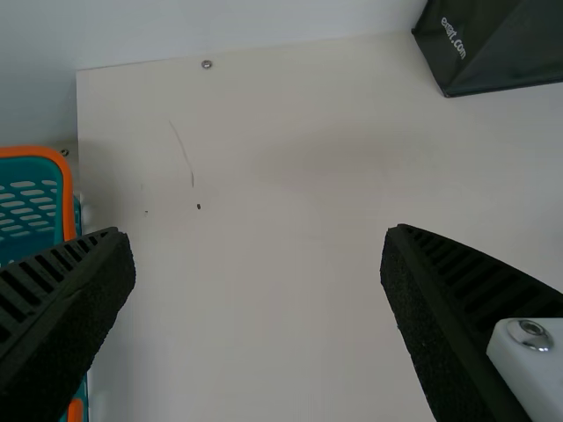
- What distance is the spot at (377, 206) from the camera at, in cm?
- 40.7 centimetres
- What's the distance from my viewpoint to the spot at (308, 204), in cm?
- 40.2 centimetres
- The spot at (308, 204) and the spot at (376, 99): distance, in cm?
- 18.4 centimetres
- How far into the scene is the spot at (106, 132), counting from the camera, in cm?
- 41.8 centimetres
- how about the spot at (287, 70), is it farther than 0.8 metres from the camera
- no
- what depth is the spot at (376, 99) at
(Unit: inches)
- 18.3 inches
